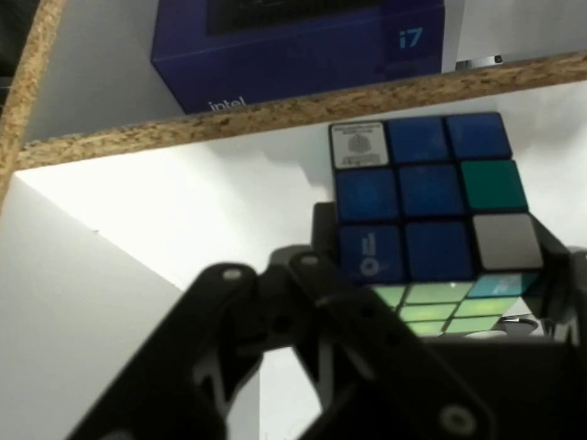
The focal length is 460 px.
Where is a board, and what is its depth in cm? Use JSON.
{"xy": [187, 201], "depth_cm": 19.2}
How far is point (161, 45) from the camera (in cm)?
27.9
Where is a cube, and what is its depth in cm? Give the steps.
Position in the image: (431, 191)
Edges: (313, 234), (534, 220)
Size in pixels = √((534 - 313)² + (234 - 220)²) = 221 px
Physical size ≈ 6.7 cm
Depth = focal length × physical size / size in pixels = 460 × 6.7 / 221 = 13.9 cm
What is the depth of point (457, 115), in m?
0.157
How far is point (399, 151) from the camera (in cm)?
15.2
